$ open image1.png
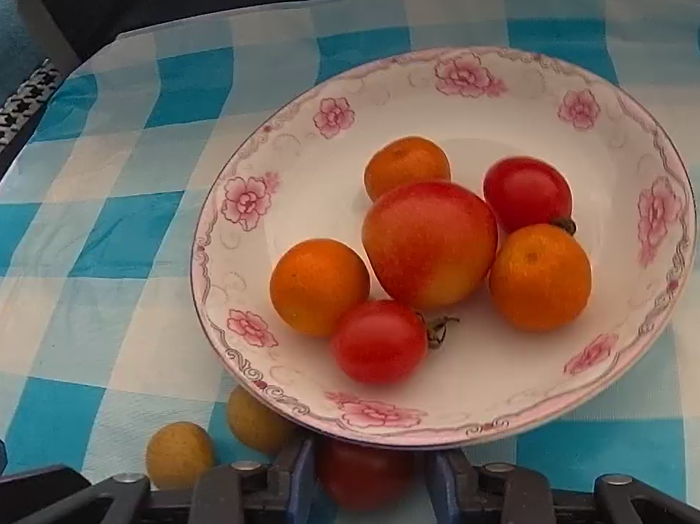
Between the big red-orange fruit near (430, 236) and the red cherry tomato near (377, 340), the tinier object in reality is the red cherry tomato.
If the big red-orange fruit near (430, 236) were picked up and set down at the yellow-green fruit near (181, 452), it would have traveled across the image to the left.
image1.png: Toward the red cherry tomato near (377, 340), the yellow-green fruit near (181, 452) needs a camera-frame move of 6.6 cm right, 3.9 cm up and 0.8 cm back.
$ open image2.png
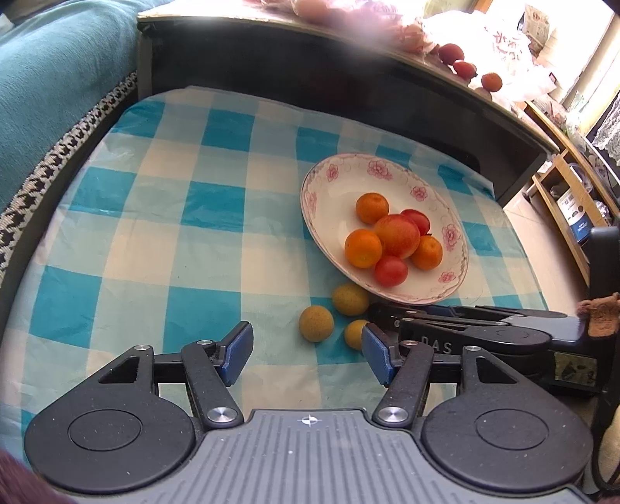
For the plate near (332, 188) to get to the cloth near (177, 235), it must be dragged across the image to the left.
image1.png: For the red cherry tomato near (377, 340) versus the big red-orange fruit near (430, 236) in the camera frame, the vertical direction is down.
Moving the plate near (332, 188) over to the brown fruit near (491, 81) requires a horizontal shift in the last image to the right.
